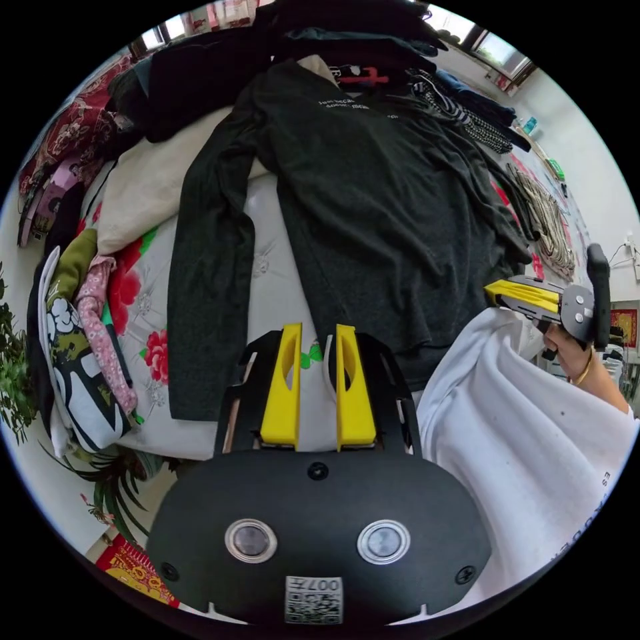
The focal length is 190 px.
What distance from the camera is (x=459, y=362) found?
0.225 m

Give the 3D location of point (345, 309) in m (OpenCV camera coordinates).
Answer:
(0.030, -0.020, 0.239)

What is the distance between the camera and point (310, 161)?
0.715 ft

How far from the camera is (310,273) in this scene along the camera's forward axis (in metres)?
0.238

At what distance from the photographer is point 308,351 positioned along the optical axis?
0.778 ft

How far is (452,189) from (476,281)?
0.632 ft

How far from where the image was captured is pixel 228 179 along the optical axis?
0.206 metres

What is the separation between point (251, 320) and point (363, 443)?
21.1 cm

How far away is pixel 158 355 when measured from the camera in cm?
22.5

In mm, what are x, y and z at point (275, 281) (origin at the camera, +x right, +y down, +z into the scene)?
(-62, -57, 239)

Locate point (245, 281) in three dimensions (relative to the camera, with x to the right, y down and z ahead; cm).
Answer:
(-10.2, -5.8, 23.4)

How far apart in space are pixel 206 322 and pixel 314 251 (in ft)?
0.571

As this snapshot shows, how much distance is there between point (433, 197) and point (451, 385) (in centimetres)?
31.2

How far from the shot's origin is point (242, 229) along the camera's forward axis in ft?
0.753

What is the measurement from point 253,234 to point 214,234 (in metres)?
0.059

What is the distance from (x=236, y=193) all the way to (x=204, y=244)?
90 millimetres

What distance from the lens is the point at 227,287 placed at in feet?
0.754

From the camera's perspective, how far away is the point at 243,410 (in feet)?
0.221
